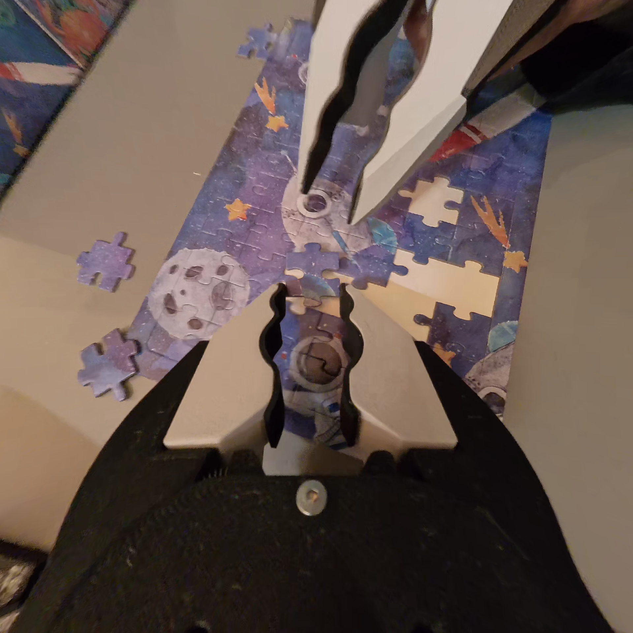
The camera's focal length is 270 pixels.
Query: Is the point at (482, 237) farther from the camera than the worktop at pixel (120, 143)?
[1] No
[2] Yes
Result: 1
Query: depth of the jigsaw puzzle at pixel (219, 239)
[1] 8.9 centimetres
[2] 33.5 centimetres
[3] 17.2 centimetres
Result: 3
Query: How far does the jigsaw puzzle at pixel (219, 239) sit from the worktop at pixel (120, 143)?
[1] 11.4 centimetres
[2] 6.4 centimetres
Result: 1
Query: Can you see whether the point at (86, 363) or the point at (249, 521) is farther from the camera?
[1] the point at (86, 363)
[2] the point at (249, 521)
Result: 1
